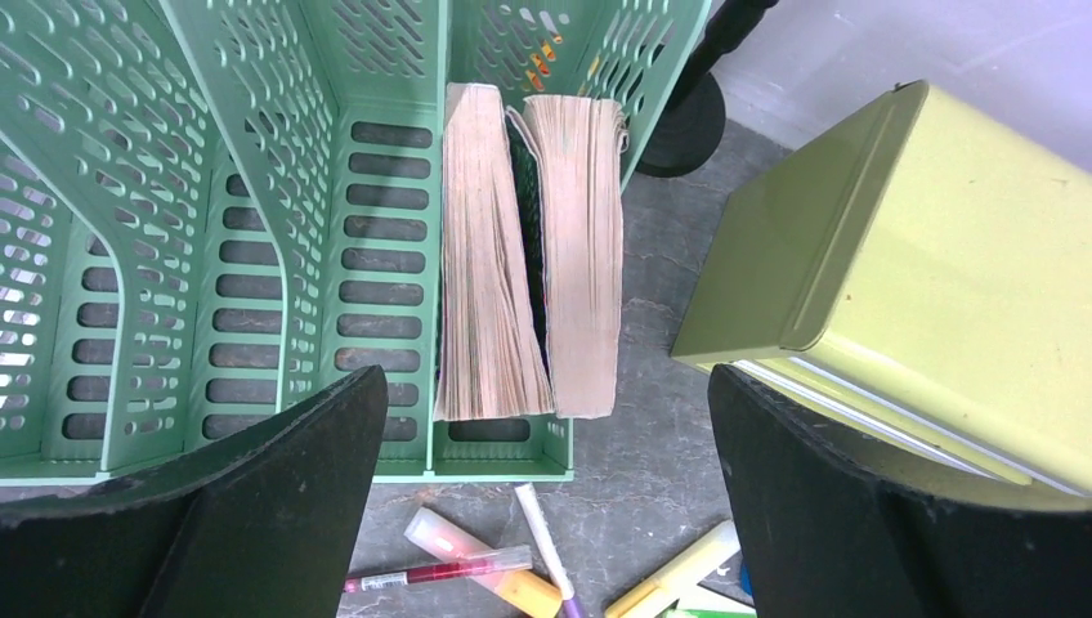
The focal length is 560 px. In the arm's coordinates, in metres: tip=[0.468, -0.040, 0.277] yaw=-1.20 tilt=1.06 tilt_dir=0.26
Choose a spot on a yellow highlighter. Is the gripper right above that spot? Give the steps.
Yellow highlighter: pixel (696, 563)
Where the gripper would land: (517, 387)
Gap right in the image ≈ 0.160 m
Gap up in the image ≈ -0.121 m
Image right, in the arm's axes = (cos(yaw), sin(yaw)) = (cos(-1.20), sin(-1.20)) = (0.362, -0.932)
Image up, in the arm's axes = (-sin(yaw), cos(yaw)) = (0.932, 0.362)
Move = gap right · image right + gap up · image up = 0.160 · (0.362, -0.932) + (-0.121) · (0.932, 0.362) = (-0.055, -0.193) m
Target = tip + move = (0.468, -0.040) + (-0.055, -0.193) = (0.413, -0.233) m
Length of the move = √((-0.055)² + (-0.193)²) = 0.201 m
Lined up (within 0.02 m)? 0.201 ≥ 0.02, so no
